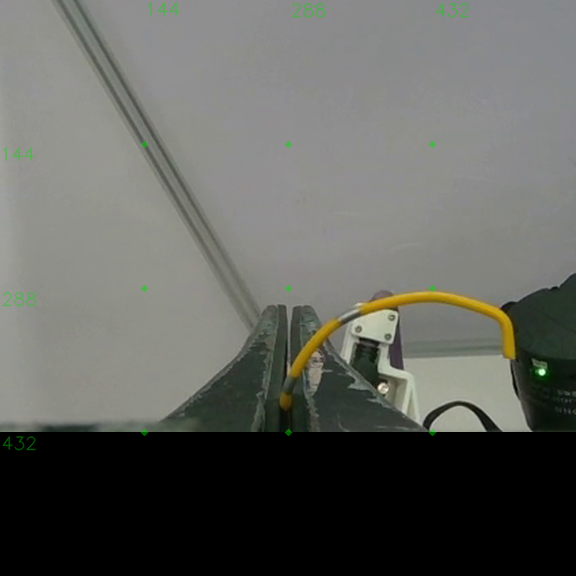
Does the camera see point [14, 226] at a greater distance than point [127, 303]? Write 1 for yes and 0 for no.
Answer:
0
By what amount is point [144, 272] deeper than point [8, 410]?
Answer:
About 22 cm.
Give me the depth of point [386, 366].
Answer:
About 26 cm.
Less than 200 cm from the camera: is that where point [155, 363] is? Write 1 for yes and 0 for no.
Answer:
1
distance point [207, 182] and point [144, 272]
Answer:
About 18 cm.
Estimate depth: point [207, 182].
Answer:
About 100 cm.
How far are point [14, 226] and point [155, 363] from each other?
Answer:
About 31 cm.
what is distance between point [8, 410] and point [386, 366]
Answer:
About 62 cm.
